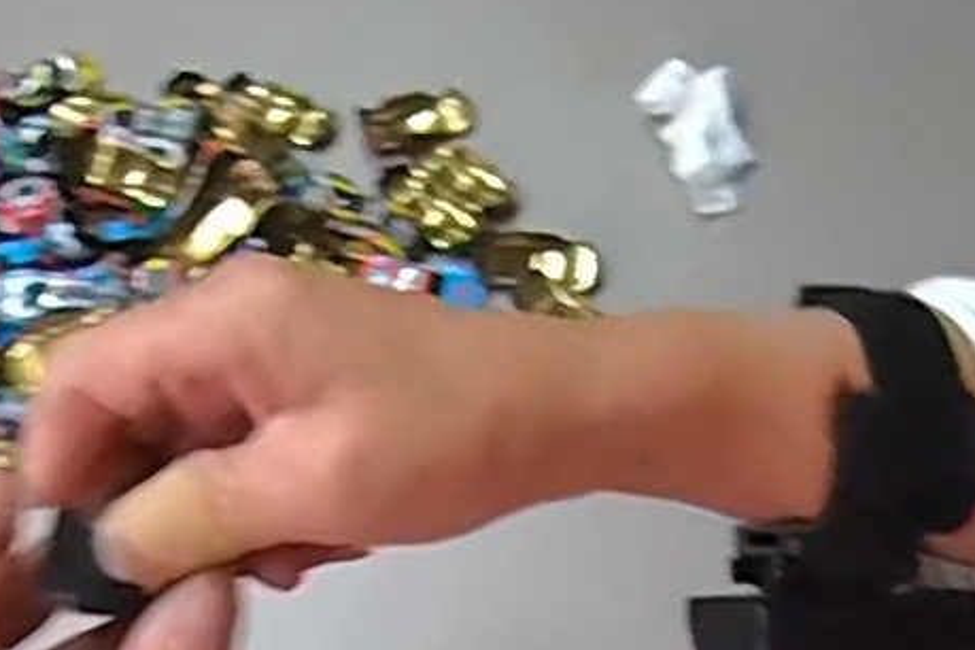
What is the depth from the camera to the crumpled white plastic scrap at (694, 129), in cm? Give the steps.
Edges: (664, 62), (735, 210)
Real size across the line of sight ≈ 9.0 cm
Size in the image = sqrt((735 - 664)^2 + (210 - 62)^2) = 164 px
Focal length ≈ 1210 px
Depth = focal length * real size / size in the image = 1210 * 9.0 / 164 = 66.4 cm
